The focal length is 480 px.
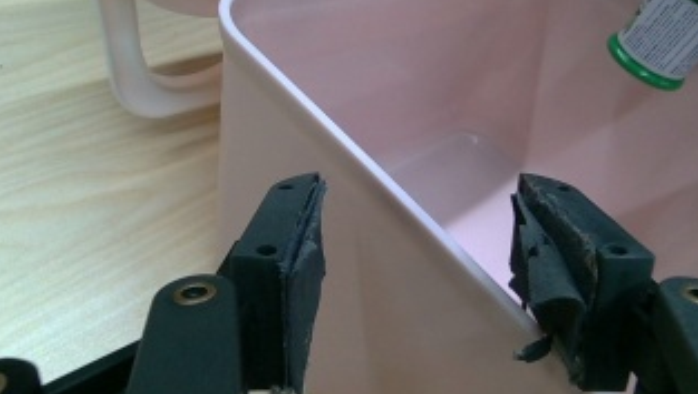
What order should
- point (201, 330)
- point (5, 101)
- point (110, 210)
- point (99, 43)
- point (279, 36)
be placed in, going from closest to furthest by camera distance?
point (201, 330) → point (279, 36) → point (110, 210) → point (5, 101) → point (99, 43)

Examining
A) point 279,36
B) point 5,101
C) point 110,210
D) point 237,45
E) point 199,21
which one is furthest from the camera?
point 199,21

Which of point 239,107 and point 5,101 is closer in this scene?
point 239,107

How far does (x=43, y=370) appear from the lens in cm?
17.8

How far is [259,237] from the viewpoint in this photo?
79mm

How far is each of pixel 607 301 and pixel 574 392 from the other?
0.058ft

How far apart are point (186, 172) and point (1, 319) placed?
0.099 m

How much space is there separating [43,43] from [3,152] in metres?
0.089

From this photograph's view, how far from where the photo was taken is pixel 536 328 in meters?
0.080

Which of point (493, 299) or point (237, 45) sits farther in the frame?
point (237, 45)

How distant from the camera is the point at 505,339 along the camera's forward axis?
8.5cm

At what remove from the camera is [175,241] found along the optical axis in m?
0.225

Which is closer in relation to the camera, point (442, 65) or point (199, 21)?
point (442, 65)

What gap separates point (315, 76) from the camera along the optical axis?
20.4cm

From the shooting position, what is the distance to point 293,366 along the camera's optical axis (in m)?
0.077

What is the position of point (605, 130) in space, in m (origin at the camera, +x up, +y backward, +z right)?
(0.039, -0.268, 0.148)

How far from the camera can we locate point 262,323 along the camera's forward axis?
2.95 inches

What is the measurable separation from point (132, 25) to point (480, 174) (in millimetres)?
211

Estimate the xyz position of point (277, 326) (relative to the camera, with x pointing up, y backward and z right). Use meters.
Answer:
(-0.020, -0.075, -0.011)

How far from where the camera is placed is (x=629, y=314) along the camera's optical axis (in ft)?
0.232

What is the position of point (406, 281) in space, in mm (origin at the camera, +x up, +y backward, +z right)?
(-18, -100, 12)

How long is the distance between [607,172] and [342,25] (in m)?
0.184

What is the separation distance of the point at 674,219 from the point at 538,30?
129 mm
